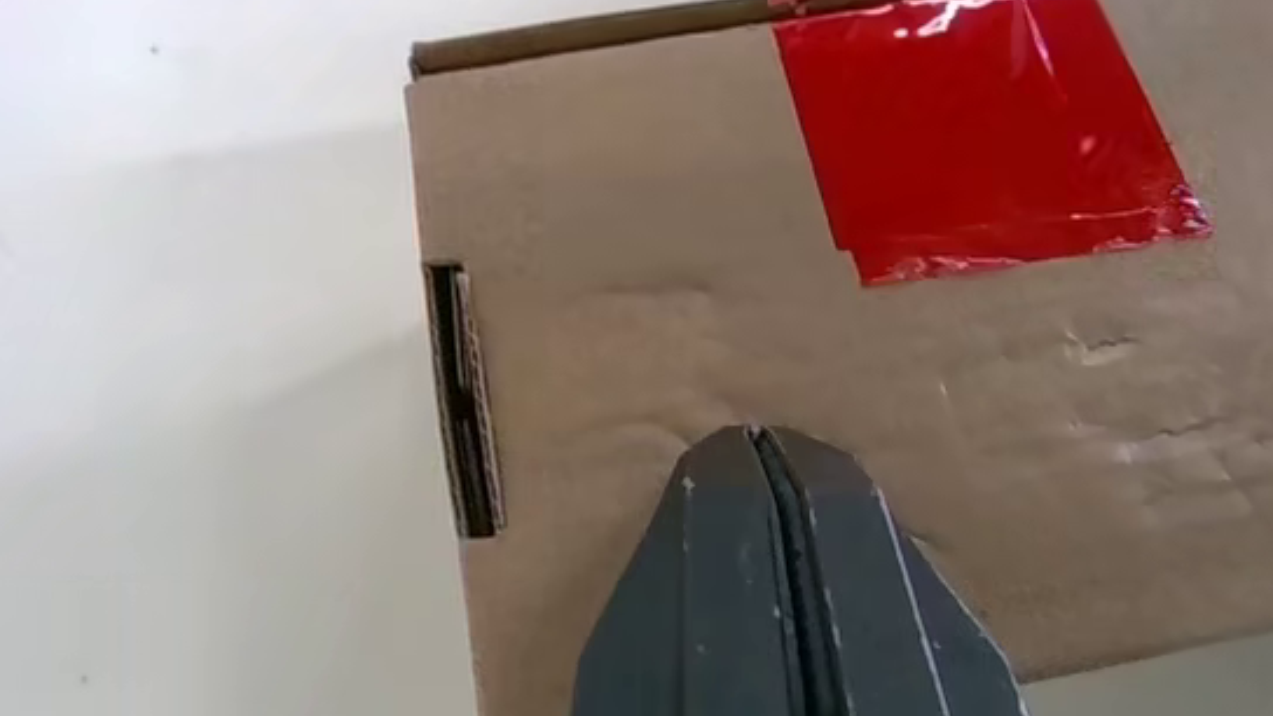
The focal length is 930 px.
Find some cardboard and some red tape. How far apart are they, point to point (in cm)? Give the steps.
Cardboard: pixel (925, 368), depth ≈ 10.6 cm
Red tape: pixel (974, 125), depth ≈ 11.8 cm
Offset in the image plane ≈ 3.3 cm
Depth offset = 11.8 - 10.6 = 1.2 cm
Total distance = √(offset in the image plane² + depth offset²) = √(3.3² + 1.2²) = 3.5 cm
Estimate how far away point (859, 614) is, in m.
0.07
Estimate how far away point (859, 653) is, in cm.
6.2
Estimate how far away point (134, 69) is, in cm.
19.3
